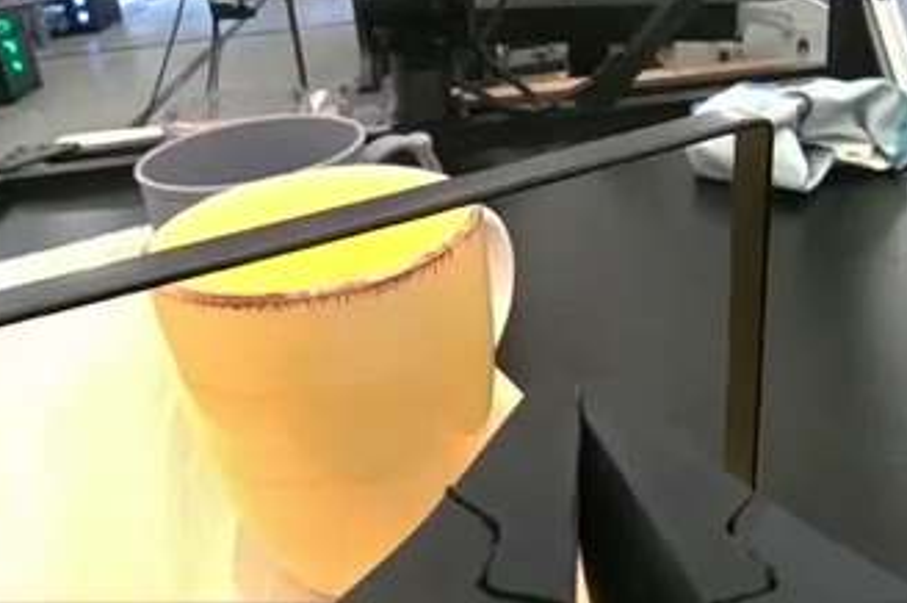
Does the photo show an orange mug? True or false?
True.
